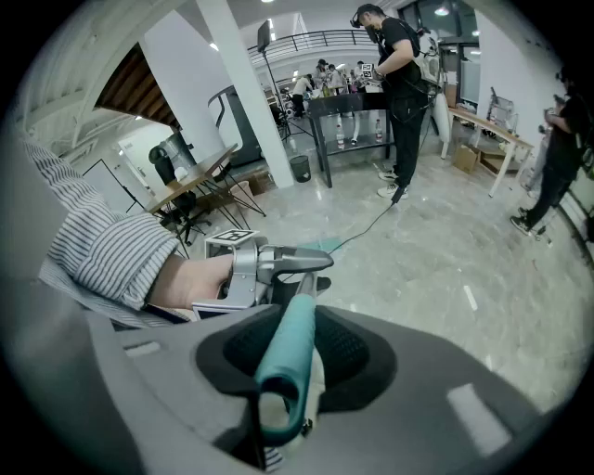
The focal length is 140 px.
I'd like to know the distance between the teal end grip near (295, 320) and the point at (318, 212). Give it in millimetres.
roughly 1203 mm

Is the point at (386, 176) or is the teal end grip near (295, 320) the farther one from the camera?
the point at (386, 176)

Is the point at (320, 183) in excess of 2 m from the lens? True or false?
false

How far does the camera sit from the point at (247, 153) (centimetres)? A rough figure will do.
roughly 171 cm

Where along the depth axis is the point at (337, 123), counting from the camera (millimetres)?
roughly 1080 mm

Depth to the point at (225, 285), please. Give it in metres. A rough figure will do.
roughly 0.15 m

